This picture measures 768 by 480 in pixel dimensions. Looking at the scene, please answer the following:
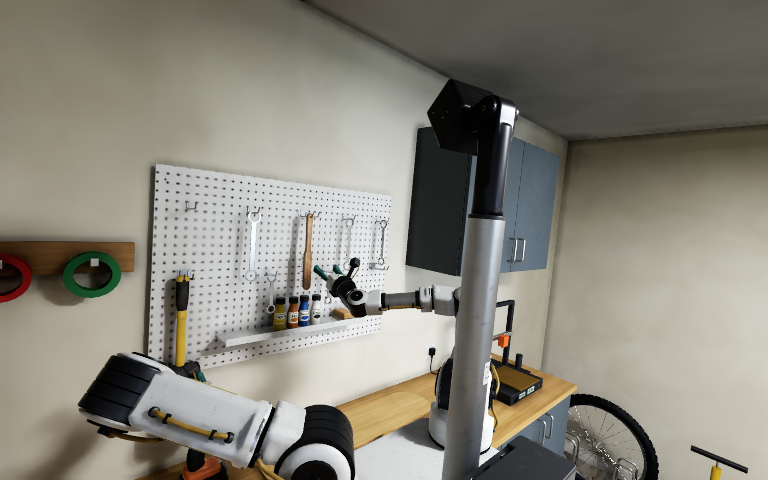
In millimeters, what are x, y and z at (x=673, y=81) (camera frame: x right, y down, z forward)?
(1301, -712, 1614)

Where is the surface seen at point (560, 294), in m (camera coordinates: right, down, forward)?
(1.418, 0.438, 2.885)

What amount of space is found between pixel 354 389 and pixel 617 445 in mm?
2211

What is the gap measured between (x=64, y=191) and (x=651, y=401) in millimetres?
3267

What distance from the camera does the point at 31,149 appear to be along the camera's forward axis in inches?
32.88

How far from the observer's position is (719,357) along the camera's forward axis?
7.202ft

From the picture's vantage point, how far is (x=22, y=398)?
34.33 inches

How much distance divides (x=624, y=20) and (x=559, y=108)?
950 millimetres

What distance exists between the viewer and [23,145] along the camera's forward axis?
0.826 m

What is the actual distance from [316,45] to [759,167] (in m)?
2.562

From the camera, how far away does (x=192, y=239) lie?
1068 mm

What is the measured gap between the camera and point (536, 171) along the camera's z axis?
6.109 feet

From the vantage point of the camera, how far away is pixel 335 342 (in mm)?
1502

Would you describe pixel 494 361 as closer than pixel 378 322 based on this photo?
No

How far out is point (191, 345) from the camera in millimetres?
1099

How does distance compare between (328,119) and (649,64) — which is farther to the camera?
(649,64)

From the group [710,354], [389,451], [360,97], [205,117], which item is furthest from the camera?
[710,354]

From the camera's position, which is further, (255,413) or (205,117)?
(205,117)

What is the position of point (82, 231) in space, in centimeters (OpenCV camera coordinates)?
(-76.7, -2.2, 91.3)

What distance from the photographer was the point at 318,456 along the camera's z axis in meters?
0.453

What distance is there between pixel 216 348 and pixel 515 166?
146.8 centimetres

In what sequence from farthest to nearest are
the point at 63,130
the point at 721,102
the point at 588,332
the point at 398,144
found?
the point at 588,332
the point at 721,102
the point at 398,144
the point at 63,130

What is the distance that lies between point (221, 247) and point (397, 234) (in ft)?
2.615
